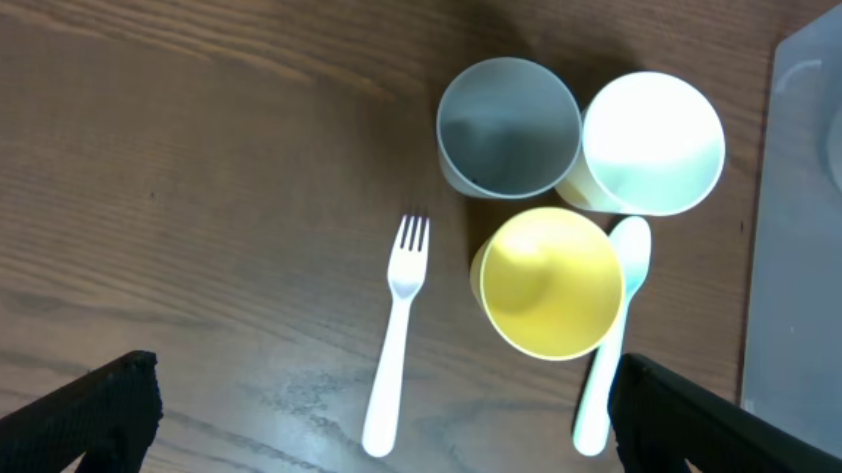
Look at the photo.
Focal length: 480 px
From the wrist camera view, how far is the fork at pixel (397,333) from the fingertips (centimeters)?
23.1 centimeters.

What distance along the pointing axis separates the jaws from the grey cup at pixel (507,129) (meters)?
0.243 meters.

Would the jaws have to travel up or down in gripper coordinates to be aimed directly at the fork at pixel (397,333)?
Down.

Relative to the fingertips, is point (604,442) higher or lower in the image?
Lower.

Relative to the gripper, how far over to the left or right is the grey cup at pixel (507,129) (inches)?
Right 3.4 inches.

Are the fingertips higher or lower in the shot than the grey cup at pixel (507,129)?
Lower.

